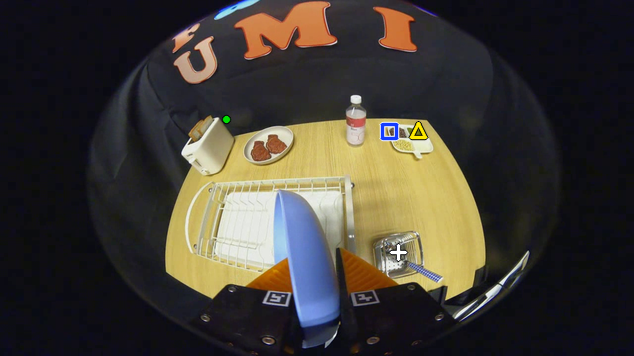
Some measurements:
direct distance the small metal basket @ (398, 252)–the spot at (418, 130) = 482 millimetres
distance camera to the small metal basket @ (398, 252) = 284 millimetres
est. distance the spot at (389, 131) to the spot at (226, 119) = 751 millimetres
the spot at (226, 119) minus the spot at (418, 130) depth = 164 millimetres
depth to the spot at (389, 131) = 498 millimetres
